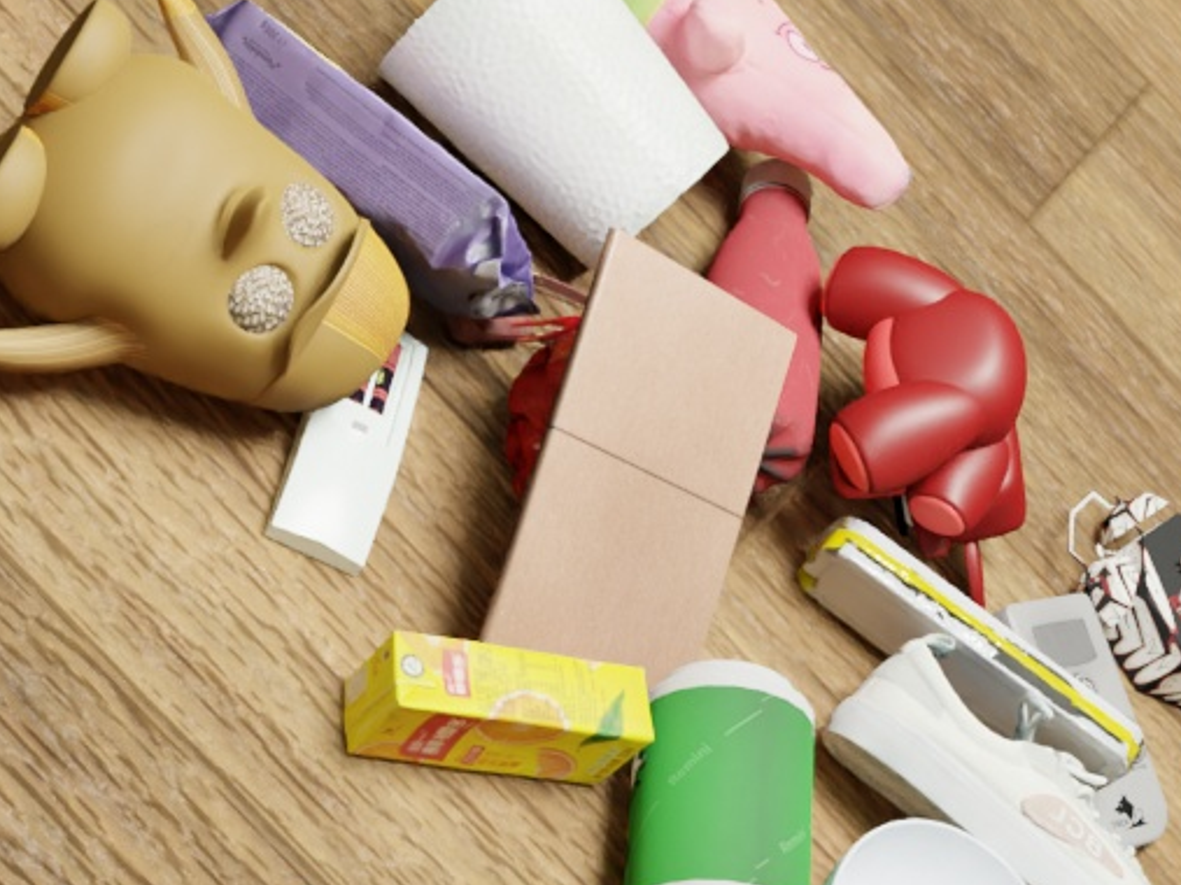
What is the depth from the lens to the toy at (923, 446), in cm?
120.6
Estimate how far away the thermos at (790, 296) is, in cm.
122.4
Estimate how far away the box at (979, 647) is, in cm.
116.7
